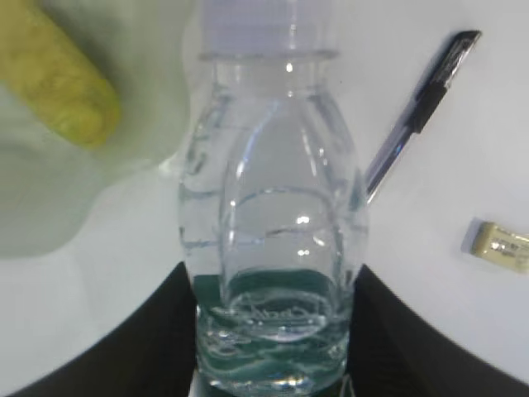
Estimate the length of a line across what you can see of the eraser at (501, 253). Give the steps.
Physical span ~ 2.1 cm
Opposite edges: (497, 265), (510, 232)
Span in pixels = sqrt((510 - 497)**2 + (265 - 232)**2) = 35 px
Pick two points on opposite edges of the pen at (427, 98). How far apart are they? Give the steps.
Physical span ~ 11.0 cm
Opposite edges: (367, 190), (473, 30)
Span in pixels = sqrt((473 - 367)**2 + (190 - 30)**2) = 192 px
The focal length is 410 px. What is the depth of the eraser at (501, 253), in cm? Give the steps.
Depth = focal length * physical span / span in pixels = 410 * 2.1 / 35 = 24.6 cm
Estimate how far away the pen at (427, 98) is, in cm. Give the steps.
Depth = focal length * physical span / span in pixels = 410 * 11.0 / 192 = 23.5 cm
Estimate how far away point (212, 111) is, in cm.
23.0
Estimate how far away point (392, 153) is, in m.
0.243
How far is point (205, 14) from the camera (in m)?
0.224
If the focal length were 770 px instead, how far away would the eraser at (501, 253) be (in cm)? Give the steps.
Depth = focal length * physical span / span in pixels = 770 * 2.1 / 35 = 46.2 cm
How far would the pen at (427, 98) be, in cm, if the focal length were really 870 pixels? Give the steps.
Depth = focal length * physical span / span in pixels = 870 * 11.0 / 192 = 49.8 cm
